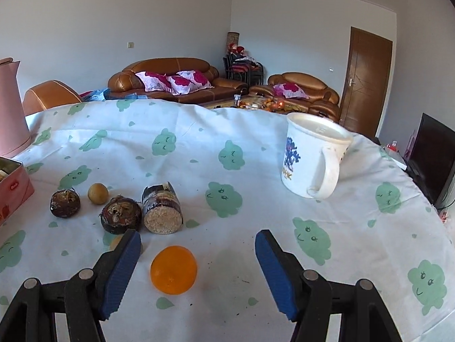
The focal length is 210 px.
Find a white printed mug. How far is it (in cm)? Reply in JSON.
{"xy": [312, 155], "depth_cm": 22.1}
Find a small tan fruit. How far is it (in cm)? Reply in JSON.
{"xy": [98, 193], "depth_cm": 22.3}
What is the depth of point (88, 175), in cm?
28.0
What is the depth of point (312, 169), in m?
0.230
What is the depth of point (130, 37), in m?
2.314
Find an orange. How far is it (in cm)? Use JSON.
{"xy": [174, 269], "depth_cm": 13.8}
